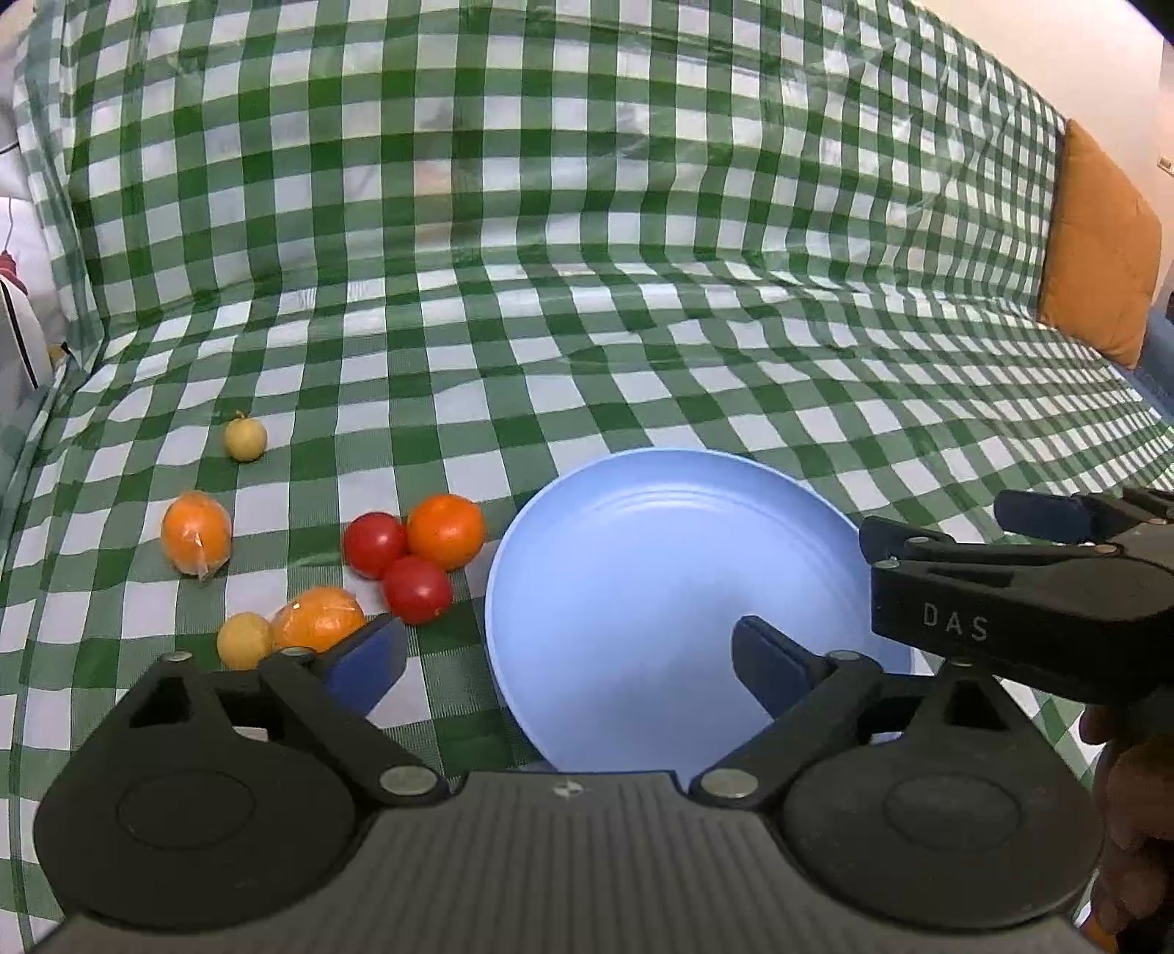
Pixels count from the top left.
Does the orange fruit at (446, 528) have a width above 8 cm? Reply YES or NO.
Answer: NO
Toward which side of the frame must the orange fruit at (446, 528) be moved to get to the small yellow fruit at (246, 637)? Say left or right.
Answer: left
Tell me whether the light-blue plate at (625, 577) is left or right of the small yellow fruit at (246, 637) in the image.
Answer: right
